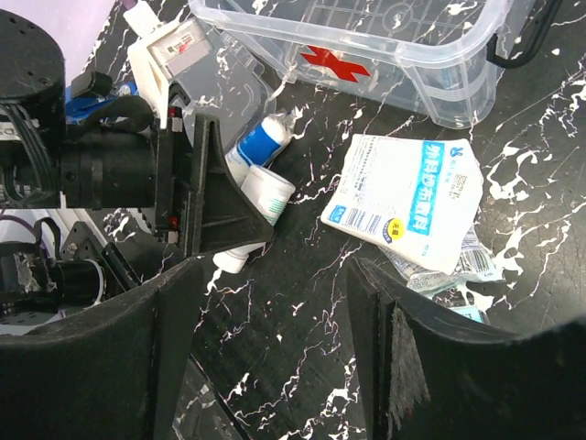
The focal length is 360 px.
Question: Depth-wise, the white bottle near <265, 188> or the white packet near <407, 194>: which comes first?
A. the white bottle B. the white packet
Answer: B.

